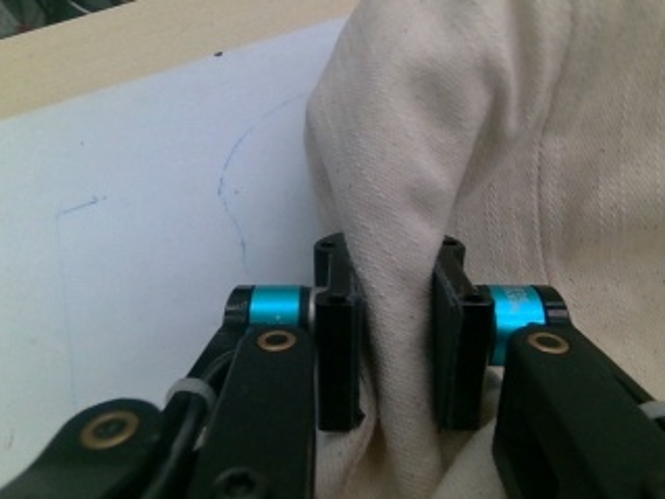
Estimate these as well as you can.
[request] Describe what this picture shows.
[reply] A black two-fingered gripper with blue metallic parts is closing around a fold of beige cloth, over a white surface with faint blue pen marks.
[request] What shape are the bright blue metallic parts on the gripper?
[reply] They are cylindrical.
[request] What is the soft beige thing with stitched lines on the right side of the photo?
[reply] It is a piece of beige woven fabric.
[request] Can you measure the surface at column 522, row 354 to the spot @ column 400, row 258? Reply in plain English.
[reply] About 1.1 inches.
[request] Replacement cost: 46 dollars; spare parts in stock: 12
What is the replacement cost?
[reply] The replacement cost is 46 dollars.
